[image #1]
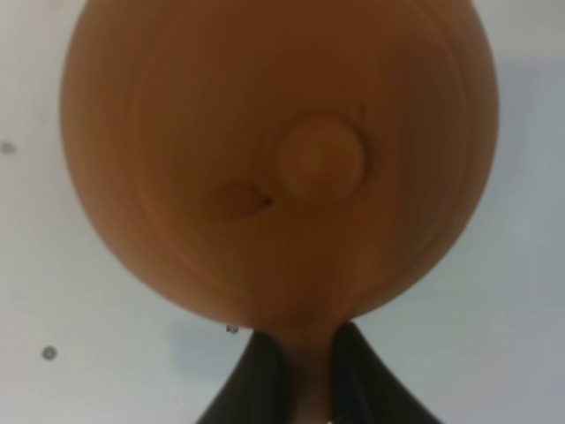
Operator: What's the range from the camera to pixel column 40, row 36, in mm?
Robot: 147 mm.
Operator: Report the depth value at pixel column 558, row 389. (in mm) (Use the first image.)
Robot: 228 mm.
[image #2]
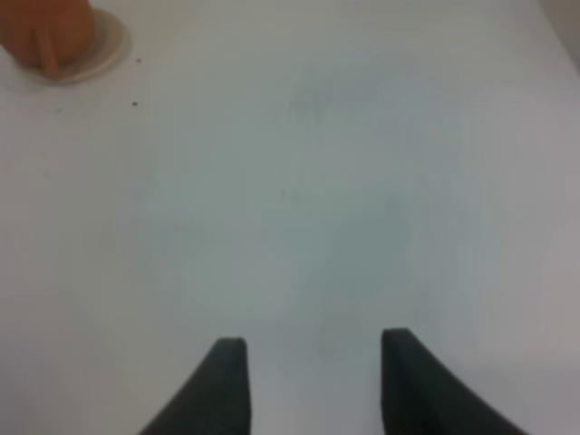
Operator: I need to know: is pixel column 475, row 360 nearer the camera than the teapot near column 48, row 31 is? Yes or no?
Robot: Yes.
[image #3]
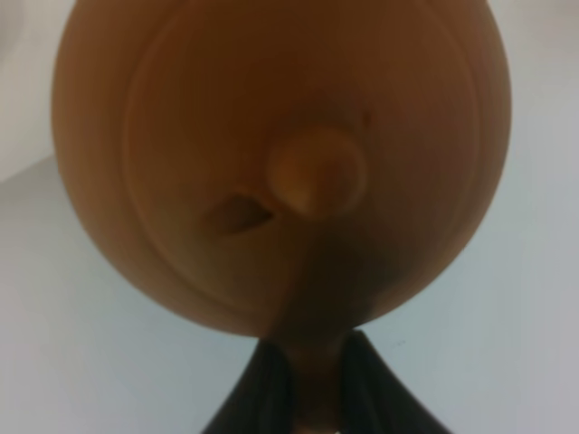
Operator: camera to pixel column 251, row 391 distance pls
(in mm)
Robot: 93 mm.
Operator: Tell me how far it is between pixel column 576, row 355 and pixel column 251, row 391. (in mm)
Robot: 290 mm.
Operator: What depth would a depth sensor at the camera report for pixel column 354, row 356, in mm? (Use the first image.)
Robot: 98 mm.
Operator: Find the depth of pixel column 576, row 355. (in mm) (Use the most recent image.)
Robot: 320 mm.
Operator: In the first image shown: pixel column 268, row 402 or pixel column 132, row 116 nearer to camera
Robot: Pixel column 268, row 402.
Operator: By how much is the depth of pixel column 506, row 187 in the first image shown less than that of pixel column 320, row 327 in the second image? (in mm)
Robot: 172 mm.
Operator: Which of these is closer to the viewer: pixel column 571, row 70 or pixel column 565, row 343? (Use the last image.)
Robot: Pixel column 571, row 70.
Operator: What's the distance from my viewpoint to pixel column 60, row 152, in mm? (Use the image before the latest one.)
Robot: 482 mm.
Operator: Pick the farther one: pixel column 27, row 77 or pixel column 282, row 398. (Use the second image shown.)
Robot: Pixel column 27, row 77.
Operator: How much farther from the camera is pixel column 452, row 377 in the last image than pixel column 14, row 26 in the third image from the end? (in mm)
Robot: 187 mm.
